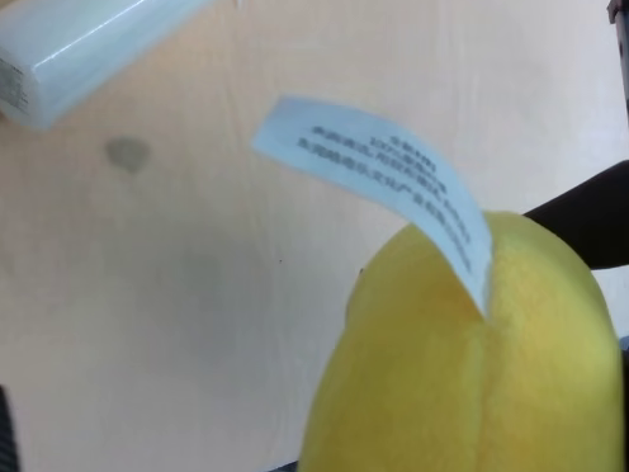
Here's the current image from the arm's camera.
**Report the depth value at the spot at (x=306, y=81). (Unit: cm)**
46.7 cm.

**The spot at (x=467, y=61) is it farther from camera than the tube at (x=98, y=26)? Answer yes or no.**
Yes.

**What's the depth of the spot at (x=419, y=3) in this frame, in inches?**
21.4 in.

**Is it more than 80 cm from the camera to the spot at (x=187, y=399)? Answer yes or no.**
No.

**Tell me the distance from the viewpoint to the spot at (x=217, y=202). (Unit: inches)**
16.5 in.

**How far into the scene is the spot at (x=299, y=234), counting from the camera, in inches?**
18.0 in.

